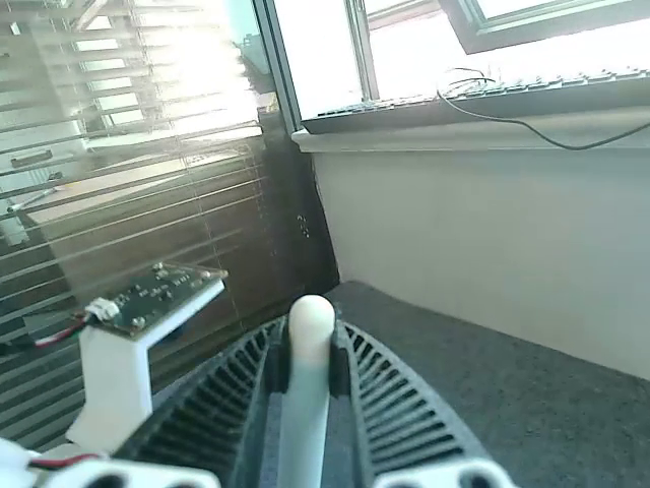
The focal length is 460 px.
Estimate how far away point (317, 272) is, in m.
0.838
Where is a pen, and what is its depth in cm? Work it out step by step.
Position in the image: (305, 397)
Edges: (286, 390), (329, 393)
Apparent span = sqrt((329 - 286)^2 + (393 - 390)^2) = 43 px
Physical span: about 1.2 cm
Depth = focal length * physical span / apparent span = 460 * 1.2 / 43 = 12.8 cm
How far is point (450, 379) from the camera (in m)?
0.532
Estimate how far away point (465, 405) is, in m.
0.489
